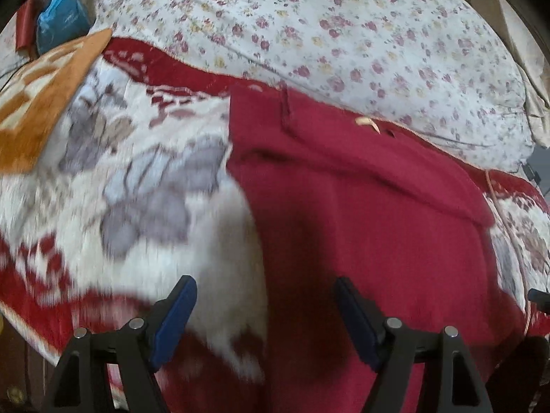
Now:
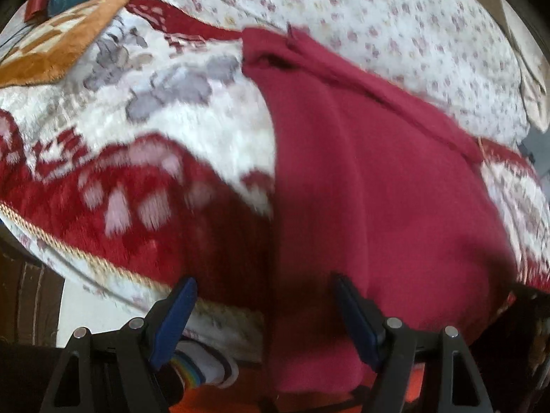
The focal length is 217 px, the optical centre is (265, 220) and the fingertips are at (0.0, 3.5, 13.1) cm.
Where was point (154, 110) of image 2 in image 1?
[128, 246]
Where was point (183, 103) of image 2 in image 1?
[158, 246]
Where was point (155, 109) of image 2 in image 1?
[129, 245]
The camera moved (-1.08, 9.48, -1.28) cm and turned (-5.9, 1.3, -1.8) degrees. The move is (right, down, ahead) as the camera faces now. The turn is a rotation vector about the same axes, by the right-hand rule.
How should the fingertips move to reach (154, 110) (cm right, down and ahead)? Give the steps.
Match in image 1: (128, 246)
Lens distortion: too large to triangulate
Depth ≈ 15.0 cm
Right of the camera ≈ -9.5 cm
Down from the camera ≈ -9.4 cm
Offset = (right, down, depth) − fingertips = (-9.5, -9.4, 15.0) − (0.0, 3.5, 13.1) = (-9.5, -12.9, 1.9) cm
Would closing now pinch that exact spot? no
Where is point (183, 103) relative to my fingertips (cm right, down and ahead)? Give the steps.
Match in image 1: (158, 246)
Lens distortion: too large to triangulate
Depth ≈ 15.4 cm
Right of the camera ≈ -6.9 cm
Down from the camera ≈ -9.8 cm
Offset = (right, down, depth) − fingertips = (-6.9, -9.8, 15.4) − (0.0, 3.5, 13.1) = (-6.9, -13.3, 2.3) cm
Would closing now pinch that exact spot? no
